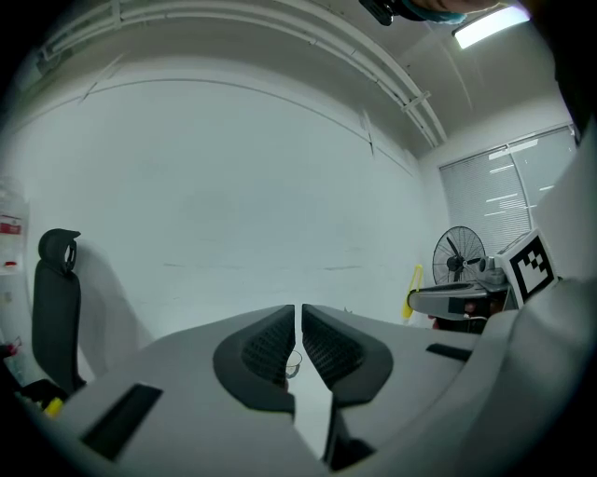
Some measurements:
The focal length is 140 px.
Question: Work out how far pixel (182, 234) is from the camera's viewpoint. I need it in centimetres.
Answer: Pixel (182, 234) has a depth from the camera of 47.9 centimeters.

Question: Which is more close to camera, pixel (200, 266) or pixel (289, 160)?
Answer: Between pixel (200, 266) and pixel (289, 160), the one closer to the camera is pixel (200, 266).

Question: camera to pixel (207, 175) distance pls
I need it in centimetres.
Answer: The distance between the lens and pixel (207, 175) is 53.9 centimeters.

Question: Which sits closer to the camera, pixel (418, 166) or pixel (379, 223), in this frame?
Answer: For pixel (418, 166) versus pixel (379, 223), closer to the camera is pixel (379, 223).

